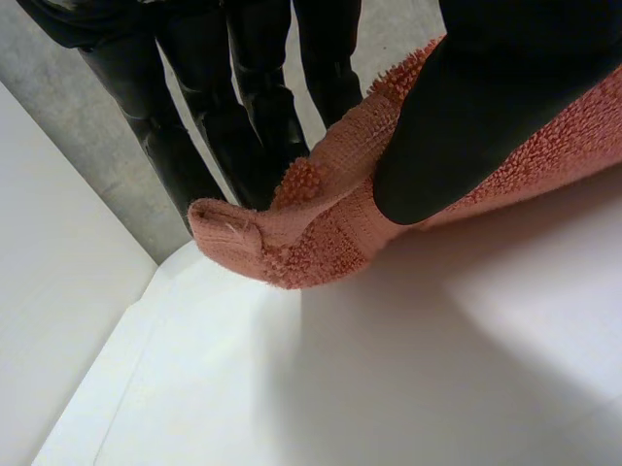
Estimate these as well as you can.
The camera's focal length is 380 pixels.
(1) Estimate the distance between the camera and the point at (x=177, y=312).
(A) 35.3 cm
(B) 76.2 cm
Solution: A
(2) I'd like the distance from the camera to the point at (x=593, y=255).
(A) 28.4 cm
(B) 14.4 cm
Solution: B
(3) how far away is the point at (x=592, y=425) from the camera in this shot
(A) 21.0 cm
(B) 9.9 cm
(C) 44.8 cm
Solution: B
(4) What is the distance between the camera and the point at (x=451, y=297)?
(A) 16.7 cm
(B) 32.4 cm
(C) 63.0 cm
Solution: A
(5) Give an estimate of the distance between the point at (x=598, y=297) and the point at (x=102, y=361).
(A) 72.0 cm
(B) 137.1 cm
(C) 19.8 cm
(D) 37.8 cm
Solution: D
